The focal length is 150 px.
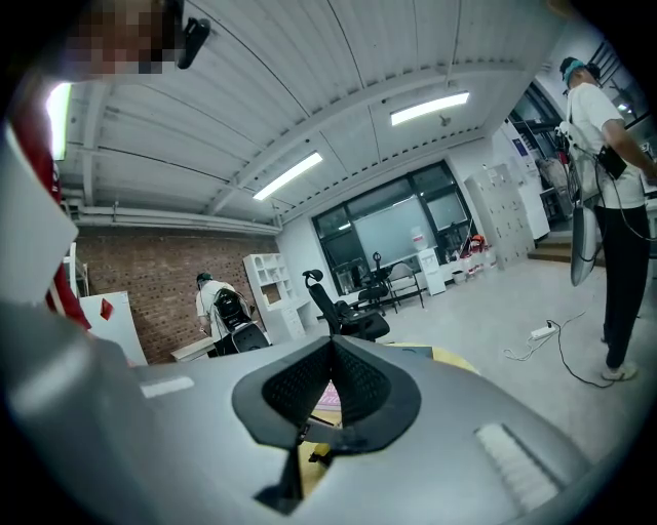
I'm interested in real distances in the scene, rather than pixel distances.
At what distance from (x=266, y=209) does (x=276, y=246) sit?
3.559 ft

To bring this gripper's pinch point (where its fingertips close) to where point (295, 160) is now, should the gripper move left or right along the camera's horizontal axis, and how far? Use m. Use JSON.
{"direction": "left", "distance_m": 0.540}

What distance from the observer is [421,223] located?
3.01 metres

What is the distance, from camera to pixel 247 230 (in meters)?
2.97

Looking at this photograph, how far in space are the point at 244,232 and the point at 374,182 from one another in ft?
9.80

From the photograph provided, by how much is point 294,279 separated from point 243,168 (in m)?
2.72

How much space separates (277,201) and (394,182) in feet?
8.65

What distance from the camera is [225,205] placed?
245.1cm

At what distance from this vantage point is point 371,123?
174.2 centimetres

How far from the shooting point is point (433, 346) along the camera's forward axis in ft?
4.17

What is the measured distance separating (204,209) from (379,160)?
3482mm

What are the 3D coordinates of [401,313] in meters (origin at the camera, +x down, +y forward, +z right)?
(0.880, 2.335, 1.161)

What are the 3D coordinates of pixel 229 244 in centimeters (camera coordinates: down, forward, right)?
(-29.6, 270.0, -198.1)

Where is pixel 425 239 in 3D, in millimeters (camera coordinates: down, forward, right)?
(-366, 2528, 1701)

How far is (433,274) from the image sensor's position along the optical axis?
7.976 ft

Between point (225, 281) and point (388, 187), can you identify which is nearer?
point (225, 281)

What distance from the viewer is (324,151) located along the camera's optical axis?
6.914 feet

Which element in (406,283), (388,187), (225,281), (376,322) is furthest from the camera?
(388,187)

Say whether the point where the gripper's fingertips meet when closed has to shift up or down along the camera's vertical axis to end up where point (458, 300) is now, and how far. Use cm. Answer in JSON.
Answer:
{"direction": "down", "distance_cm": 55.1}

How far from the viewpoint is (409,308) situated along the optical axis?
240.4cm

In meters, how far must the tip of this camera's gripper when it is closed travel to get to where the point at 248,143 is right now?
2.23

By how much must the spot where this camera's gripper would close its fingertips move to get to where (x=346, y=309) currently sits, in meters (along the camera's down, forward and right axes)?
(0.477, 1.501, 0.172)

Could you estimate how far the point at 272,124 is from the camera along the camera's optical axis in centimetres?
136.0

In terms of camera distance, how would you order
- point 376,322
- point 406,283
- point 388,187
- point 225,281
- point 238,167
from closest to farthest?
point 376,322 → point 238,167 → point 225,281 → point 406,283 → point 388,187

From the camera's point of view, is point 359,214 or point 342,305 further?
point 359,214

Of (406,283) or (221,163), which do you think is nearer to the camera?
(221,163)

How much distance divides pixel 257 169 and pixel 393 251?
116.86 inches
